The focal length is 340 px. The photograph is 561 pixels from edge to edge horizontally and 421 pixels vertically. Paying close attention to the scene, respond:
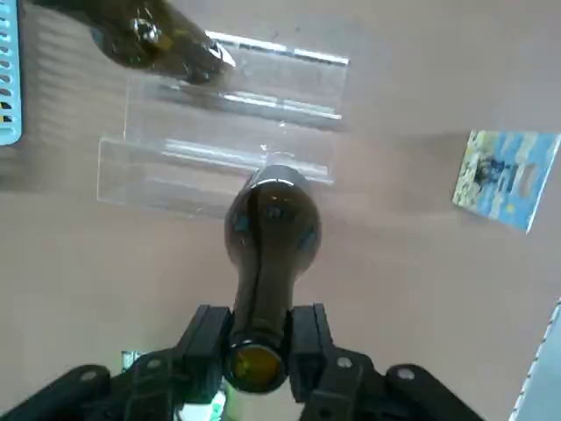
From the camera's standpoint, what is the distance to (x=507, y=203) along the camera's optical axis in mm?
444

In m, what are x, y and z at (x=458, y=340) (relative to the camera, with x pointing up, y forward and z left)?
(-0.235, 0.625, -0.324)

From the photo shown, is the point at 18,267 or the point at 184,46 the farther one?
the point at 18,267

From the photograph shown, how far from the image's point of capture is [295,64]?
1.684 ft

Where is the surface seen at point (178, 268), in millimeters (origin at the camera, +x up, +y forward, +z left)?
(-97, 599, 185)

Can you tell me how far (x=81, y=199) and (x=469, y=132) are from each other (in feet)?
2.12

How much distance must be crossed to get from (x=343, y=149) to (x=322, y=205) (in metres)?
0.10

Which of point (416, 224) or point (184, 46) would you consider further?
point (416, 224)

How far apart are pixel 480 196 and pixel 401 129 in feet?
0.51

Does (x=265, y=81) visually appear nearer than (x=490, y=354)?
Yes

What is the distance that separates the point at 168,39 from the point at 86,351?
2.001 feet

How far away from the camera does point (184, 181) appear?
1.839 feet

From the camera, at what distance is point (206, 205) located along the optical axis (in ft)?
1.87

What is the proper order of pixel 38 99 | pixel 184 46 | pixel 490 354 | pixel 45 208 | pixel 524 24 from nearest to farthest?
pixel 184 46, pixel 524 24, pixel 38 99, pixel 45 208, pixel 490 354

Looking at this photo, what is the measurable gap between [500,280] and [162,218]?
599 millimetres

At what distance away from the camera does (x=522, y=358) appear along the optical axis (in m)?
0.63

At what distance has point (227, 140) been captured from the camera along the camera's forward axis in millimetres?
543

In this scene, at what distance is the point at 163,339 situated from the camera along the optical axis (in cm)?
63.6

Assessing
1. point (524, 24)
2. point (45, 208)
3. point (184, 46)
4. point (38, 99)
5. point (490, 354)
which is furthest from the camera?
point (490, 354)

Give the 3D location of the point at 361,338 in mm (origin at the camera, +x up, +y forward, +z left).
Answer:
(-232, 627, -145)

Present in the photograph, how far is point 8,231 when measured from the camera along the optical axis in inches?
23.12

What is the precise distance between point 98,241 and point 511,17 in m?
0.74

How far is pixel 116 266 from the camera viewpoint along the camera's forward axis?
600 millimetres
